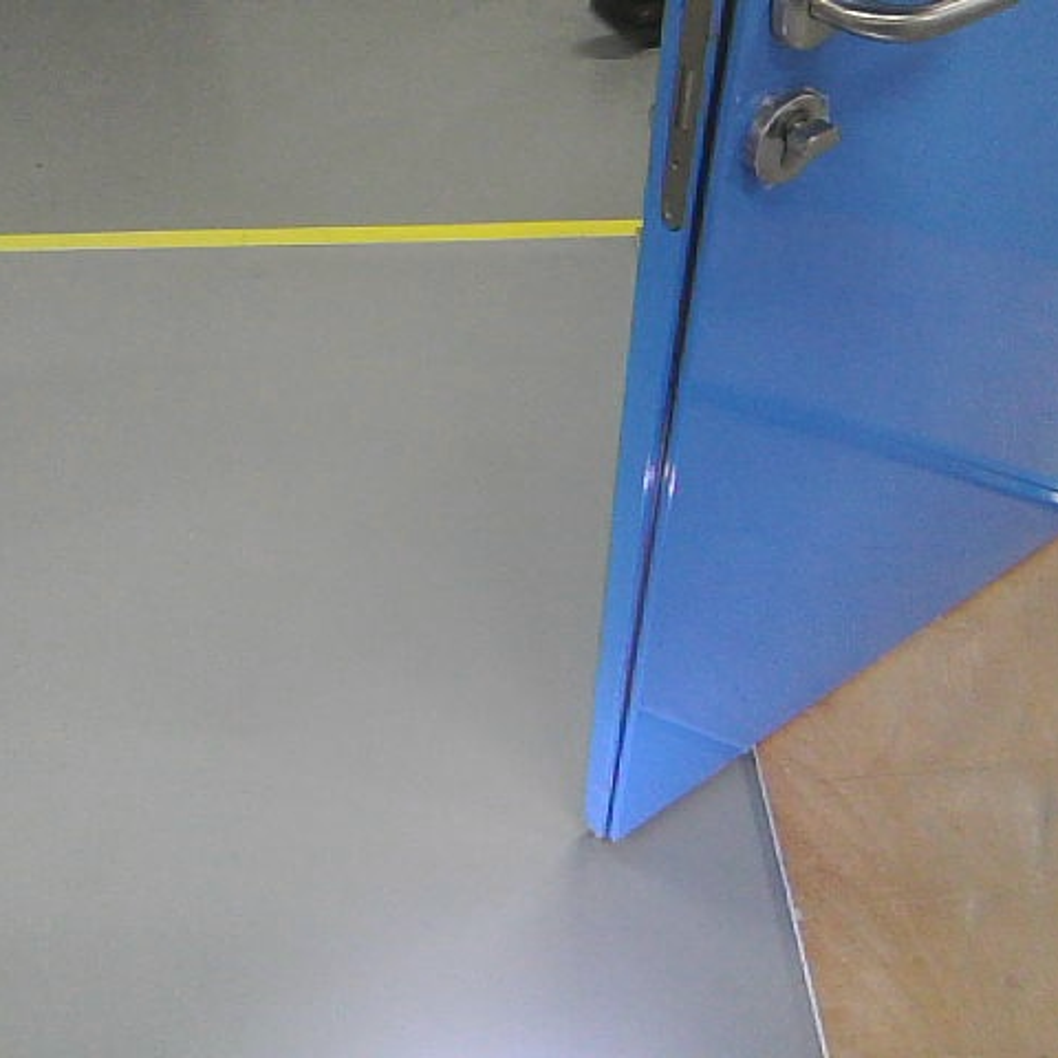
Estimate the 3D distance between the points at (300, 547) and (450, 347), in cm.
50.4
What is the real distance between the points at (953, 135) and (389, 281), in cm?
143.0
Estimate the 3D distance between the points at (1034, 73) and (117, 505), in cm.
141.5
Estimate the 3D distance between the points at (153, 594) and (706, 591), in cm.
94.4
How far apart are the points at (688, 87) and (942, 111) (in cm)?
22.6
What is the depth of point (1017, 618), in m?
1.53
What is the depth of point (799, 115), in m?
0.62
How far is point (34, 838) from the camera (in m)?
1.36
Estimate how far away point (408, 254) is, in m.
2.12
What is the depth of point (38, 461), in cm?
177.9
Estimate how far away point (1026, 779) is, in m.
1.37
